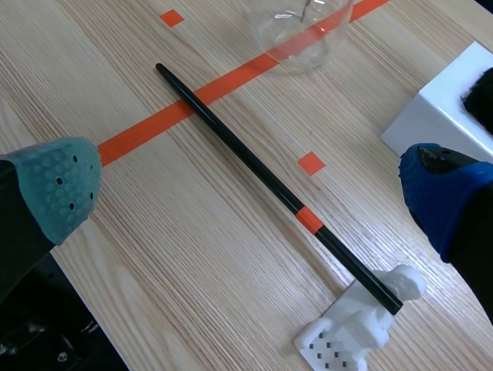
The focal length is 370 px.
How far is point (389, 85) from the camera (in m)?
0.410
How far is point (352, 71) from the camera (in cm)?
40.8
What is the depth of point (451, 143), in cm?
30.6
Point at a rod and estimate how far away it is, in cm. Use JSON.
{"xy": [378, 289], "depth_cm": 26.3}
